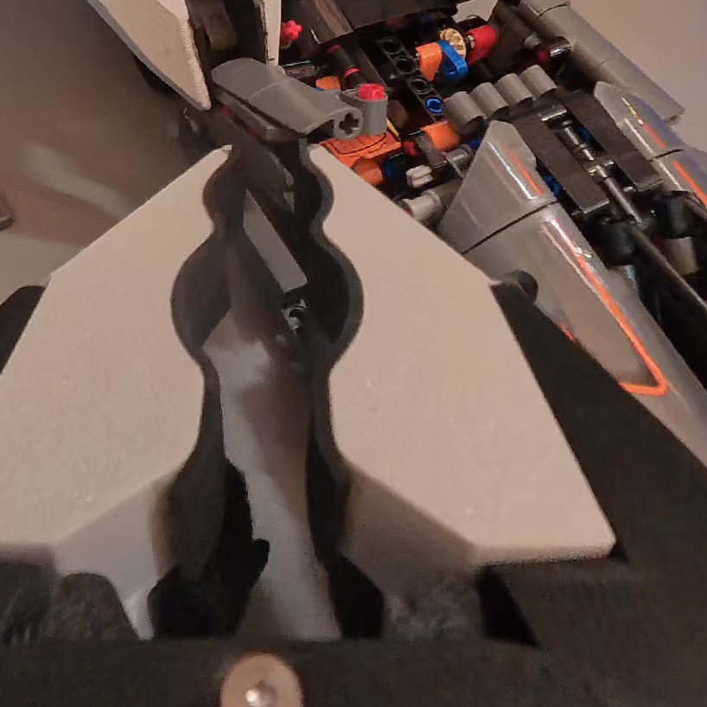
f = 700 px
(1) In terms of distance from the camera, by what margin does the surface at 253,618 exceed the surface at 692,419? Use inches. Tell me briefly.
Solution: 1.4 in behind.
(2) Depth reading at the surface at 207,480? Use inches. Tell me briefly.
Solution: Roughly 3.0 in from the viewpoint.
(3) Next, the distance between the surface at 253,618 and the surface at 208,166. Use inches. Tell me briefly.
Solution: Approximately 4.4 in.
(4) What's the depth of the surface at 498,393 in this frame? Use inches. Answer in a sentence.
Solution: Its depth is about 3.3 in.
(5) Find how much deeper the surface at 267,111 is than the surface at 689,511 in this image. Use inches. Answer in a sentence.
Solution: The surface at 267,111 sits 2.9 in further back.
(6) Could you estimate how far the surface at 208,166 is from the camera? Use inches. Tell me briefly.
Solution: Around 4.5 in.
